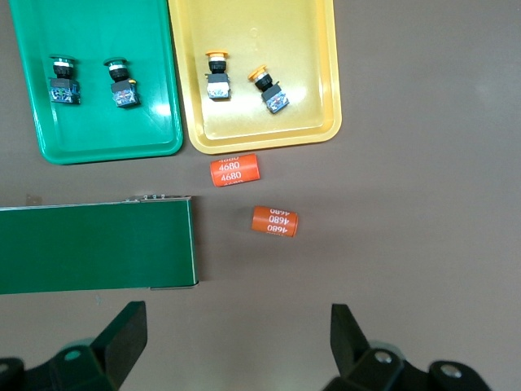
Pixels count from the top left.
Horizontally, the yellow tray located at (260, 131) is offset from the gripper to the right.
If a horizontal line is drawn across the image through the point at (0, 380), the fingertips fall above it.
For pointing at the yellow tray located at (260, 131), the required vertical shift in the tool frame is up.
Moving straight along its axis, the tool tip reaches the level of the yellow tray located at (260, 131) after 42.5 cm.
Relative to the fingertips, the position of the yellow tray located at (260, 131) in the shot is higher.
